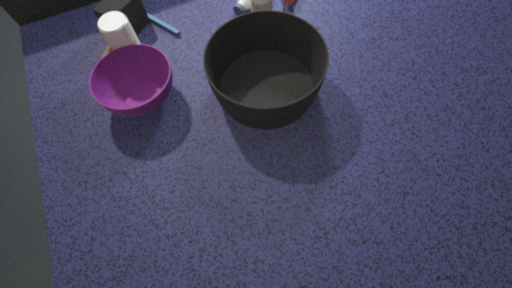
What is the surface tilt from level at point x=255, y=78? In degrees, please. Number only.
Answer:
0
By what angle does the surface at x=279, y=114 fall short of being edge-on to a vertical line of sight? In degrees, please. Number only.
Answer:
5
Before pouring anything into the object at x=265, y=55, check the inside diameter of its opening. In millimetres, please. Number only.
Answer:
250
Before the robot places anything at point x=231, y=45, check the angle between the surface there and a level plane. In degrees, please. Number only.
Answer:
81
